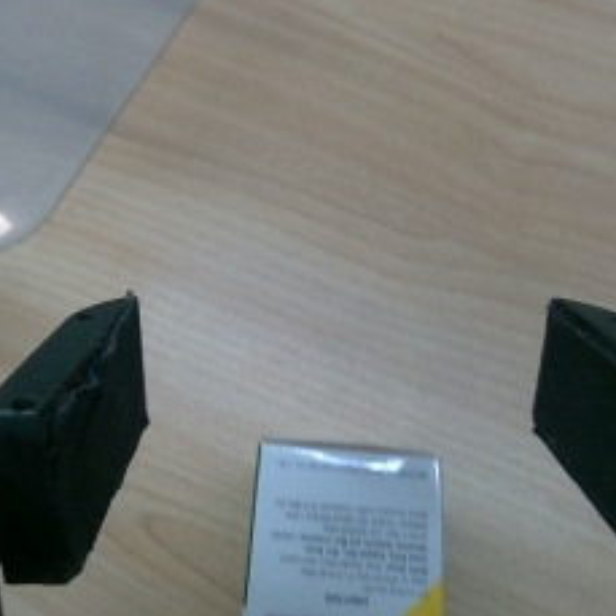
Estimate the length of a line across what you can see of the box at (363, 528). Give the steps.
True size ≈ 4.4 cm
Opposite edges: (251, 528), (442, 528)
Apparent size = 442 - 251 = 191 px
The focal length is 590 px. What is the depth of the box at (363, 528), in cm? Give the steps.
Distance from the camera = focal length · true size / apparent size = 590 · 4.4 / 191 = 13.6 cm
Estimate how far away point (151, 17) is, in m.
0.256
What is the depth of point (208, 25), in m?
0.255
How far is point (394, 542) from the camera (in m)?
0.135
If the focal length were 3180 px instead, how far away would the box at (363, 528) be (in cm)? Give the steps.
Distance from the camera = focal length · true size / apparent size = 3180 · 4.4 / 191 = 73.3 cm
